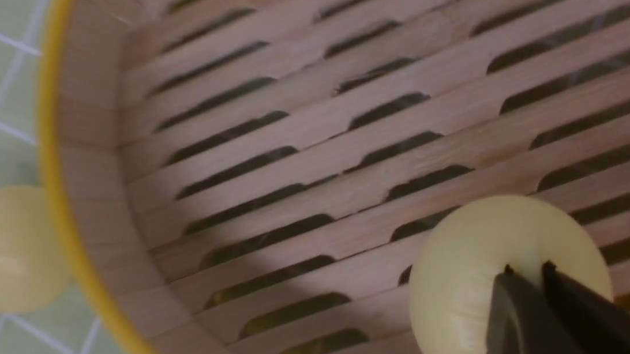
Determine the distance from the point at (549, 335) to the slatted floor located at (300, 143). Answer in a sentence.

That's roughly 12.0 cm.

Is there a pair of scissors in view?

No, there isn't.

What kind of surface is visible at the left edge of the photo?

It is a pale green surface with a grid of light lines, like tiles or a checked cloth.

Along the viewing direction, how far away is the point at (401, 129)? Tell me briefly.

Approximately 18.2 cm.

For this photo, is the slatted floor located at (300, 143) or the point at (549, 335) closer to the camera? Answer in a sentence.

The point at (549, 335) is closer.

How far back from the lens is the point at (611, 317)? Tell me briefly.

About 8.8 cm.

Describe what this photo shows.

A close view looks down into a round, wood-coloured steamer or basket with a slatted base and a yellowish rim. A pale, cream-coloured rounded object sits inside at the lower right, with dark gripper tips over it. Another pale rounded object is outside the basket on the left, on a light green surface with pale lines.

